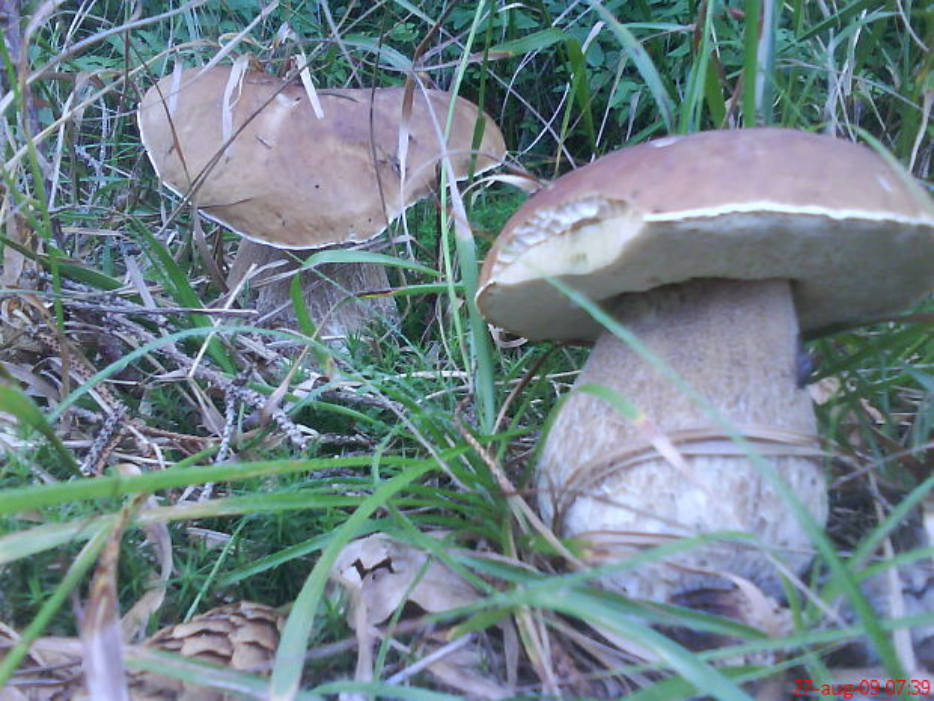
[request] So how far away from us is the brown mushroom cap at pixel (717, 228) in this picture in inches? Answer in JSON.
[reply] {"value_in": 12.2}
[request] Determine the length of the brown mushroom cap at pixel (717, 228). In inches, please. Answer in JSON.
[reply] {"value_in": 5.0}
[request] What's the physical length of the boletus mushroom at pixel (308, 172) in inches? Answer in JSON.
[reply] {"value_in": 6.9}
[request] Could you tell me how long the mushroom at pixel (713, 327) is in the real world in inches? Answer in JSON.
[reply] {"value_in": 5.8}
[request] Could you check which is nearer to the camera, the boletus mushroom at pixel (308, 172) or the mushroom at pixel (713, 327)? Answer in JSON.
[reply] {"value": "mushroom"}
